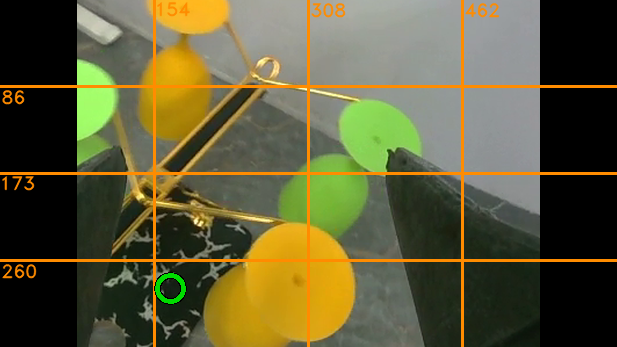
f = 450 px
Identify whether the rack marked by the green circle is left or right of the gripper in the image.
Left
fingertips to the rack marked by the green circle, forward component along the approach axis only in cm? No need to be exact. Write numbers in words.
Nine centimetres
